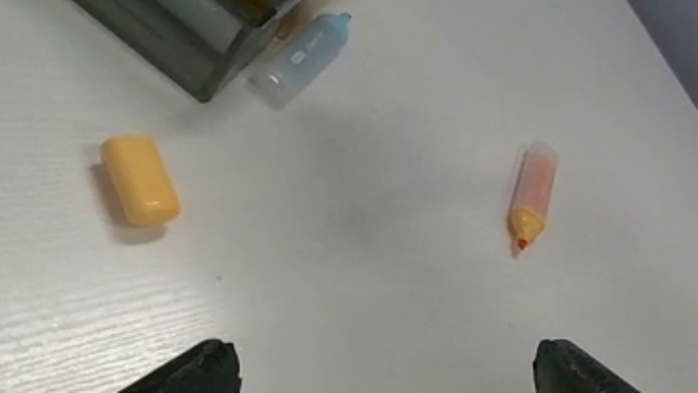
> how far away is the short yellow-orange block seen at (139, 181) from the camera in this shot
12.6 inches or so.
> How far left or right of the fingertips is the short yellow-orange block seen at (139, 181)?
Something like 4.4 inches left.
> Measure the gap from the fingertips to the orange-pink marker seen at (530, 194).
I'd put it at 14.0 inches.
